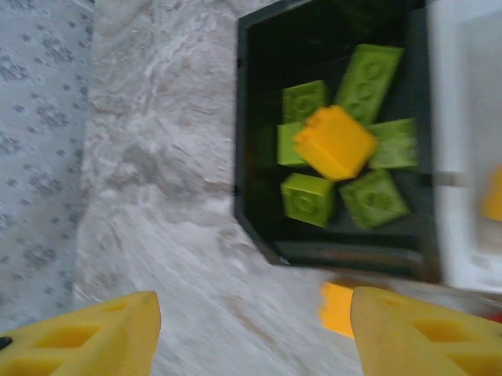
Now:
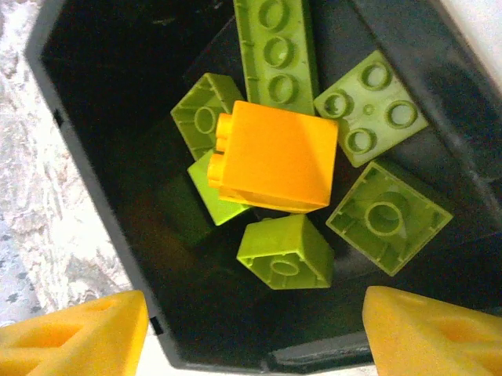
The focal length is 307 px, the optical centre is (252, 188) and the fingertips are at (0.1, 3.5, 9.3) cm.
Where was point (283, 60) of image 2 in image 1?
[364, 96]
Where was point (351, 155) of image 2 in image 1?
[373, 161]
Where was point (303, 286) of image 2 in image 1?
[307, 219]
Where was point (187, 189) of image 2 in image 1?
[271, 135]
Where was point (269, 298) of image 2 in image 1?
[283, 219]
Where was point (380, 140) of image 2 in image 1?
[392, 161]
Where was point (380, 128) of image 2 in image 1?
[396, 155]
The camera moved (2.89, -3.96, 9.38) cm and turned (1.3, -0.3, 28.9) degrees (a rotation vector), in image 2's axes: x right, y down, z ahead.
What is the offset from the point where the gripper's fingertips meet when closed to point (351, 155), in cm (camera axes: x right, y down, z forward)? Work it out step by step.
Match in image 1: (373, 161)
Lens distortion: small
Without the rotation = (373, 161) rotated by (-1.3, 0.3, -28.9) degrees = (348, 112)
Parallax in y = 112 - 155 = -43 px
Pixels from centre = 112 - 188 = -76 px
Depth = (focal length * move down - pixels from centre * move ahead) / parallax = (307 * (-3.96) - (-76) * 9.38) / (-43) = (-1215.72 - (-712.88)) / (-43) = -502.84 / (-43) = 11.7 cm
Right of the camera = (x - centre x) * depth / focal length = (351 - 252) * 11.7 / 307 = 3.8 cm
Down from the camera = (y - centre y) * depth / focal length = (155 - 188) * 11.7 / 307 = -1.3 cm
From the fingertips = (right, down, depth) - fingertips = (3.8, -1.3, 11.7) - (0.1, 3.5, 9.3) = (3.7, -4.8, 2.4) cm
If I closed now, would that point be between the fingertips? no
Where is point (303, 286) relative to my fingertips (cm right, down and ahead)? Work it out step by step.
Match in image 1: (307, 219)
Lens distortion: small
Without the rotation = (307, 219) rotated by (-1.3, 0.3, -28.9) degrees = (319, 195)
Parallax in y = 195 - 286 = -91 px
Pixels from centre = 195 - 188 = 7 px
Depth = (focal length * move down - pixels from centre * move ahead) / parallax = (307 * (-3.96) - 7 * 9.38) / (-91) = (-1215.72 - 65.66) / (-91) = -1281.38 / (-91) = 14.1 cm
Right of the camera = (x - centre x) * depth / focal length = (303 - 252) * 14.1 / 307 = 2.3 cm
Down from the camera = (y - centre y) * depth / focal length = (286 - 188) * 14.1 / 307 = 4.5 cm
From the fingertips = (right, down, depth) - fingertips = (2.3, 4.5, 14.1) - (0.1, 3.5, 9.3) = (2.2, 1.0, 4.8) cm
If I closed now, would that point be between the fingertips? no
